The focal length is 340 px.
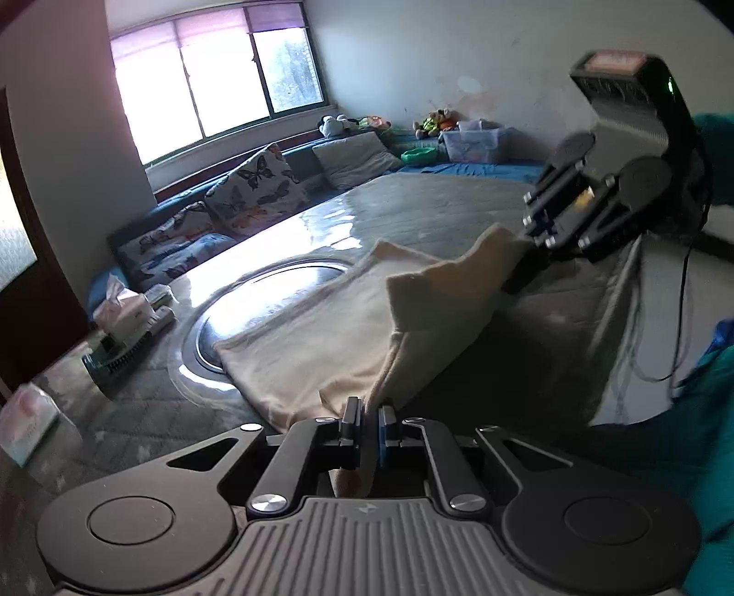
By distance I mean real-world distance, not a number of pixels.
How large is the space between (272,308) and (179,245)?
165.3 cm

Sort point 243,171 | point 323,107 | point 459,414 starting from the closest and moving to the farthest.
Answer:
point 459,414, point 243,171, point 323,107

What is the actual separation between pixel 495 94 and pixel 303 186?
155.8 cm

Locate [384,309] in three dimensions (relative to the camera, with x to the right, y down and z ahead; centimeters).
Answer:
(1.7, -1.4, 37.7)

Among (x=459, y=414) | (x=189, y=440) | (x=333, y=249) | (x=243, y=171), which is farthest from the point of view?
(x=243, y=171)

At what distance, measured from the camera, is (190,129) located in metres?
2.338

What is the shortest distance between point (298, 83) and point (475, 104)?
1901mm

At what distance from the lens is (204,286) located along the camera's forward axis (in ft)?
1.875

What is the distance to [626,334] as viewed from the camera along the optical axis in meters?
0.265

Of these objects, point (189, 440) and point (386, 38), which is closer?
point (189, 440)

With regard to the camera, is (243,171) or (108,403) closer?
(108,403)

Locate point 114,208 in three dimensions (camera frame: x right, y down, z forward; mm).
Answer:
(-1607, -718, 1617)

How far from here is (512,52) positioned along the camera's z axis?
1594mm

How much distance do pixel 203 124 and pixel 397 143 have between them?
174.9 cm

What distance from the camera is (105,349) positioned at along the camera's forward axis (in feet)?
1.424

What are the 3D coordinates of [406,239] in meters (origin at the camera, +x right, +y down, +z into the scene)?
(0.059, -0.132, 0.532)

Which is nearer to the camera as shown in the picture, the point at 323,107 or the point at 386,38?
the point at 386,38

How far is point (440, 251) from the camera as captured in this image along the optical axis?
0.475 metres

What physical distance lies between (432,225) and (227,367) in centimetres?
39.9

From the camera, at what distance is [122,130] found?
4.859ft

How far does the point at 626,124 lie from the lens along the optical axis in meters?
0.168

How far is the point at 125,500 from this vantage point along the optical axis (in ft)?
0.162

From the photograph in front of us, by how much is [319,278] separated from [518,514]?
0.456 meters
